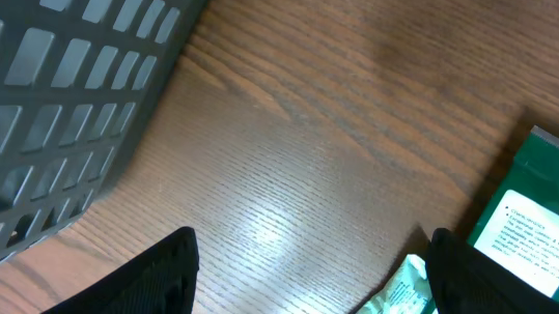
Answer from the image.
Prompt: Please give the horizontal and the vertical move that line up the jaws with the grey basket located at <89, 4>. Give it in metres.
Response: 0.102 meters to the left, 0.055 meters up.

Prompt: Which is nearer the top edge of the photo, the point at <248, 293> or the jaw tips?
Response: The jaw tips.

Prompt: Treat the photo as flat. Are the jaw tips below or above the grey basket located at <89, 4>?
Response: Below.

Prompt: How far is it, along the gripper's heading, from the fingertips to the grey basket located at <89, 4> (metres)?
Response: 0.094 meters.

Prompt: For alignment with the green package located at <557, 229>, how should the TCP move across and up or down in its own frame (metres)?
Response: 0.155 meters to the right, 0.076 meters down.

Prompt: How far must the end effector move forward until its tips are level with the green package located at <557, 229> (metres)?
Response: 0.088 meters.

